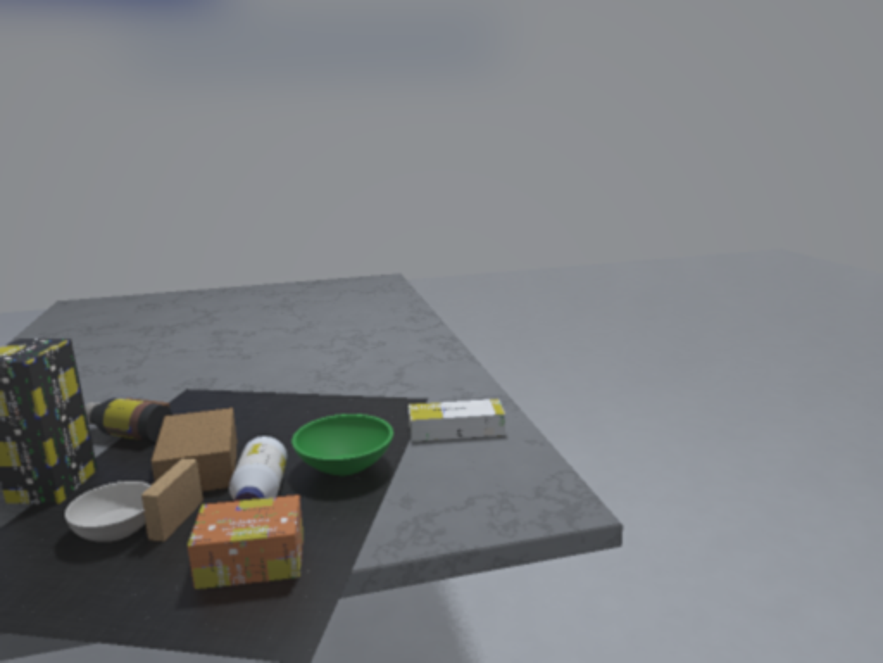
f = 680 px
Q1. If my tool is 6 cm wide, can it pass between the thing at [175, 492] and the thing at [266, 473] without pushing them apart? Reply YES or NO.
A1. NO

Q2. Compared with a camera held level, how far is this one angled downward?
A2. roughly 18 degrees

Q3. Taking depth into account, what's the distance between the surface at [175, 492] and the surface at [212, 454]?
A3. roughly 7 cm

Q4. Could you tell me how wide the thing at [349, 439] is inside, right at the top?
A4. roughly 11 cm

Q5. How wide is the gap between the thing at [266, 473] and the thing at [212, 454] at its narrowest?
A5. roughly 1 cm

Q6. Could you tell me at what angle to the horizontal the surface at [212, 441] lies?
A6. roughly 0 degrees

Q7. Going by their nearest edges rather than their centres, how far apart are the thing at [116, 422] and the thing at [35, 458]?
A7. roughly 6 cm

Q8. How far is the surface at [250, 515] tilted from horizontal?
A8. roughly 0 degrees

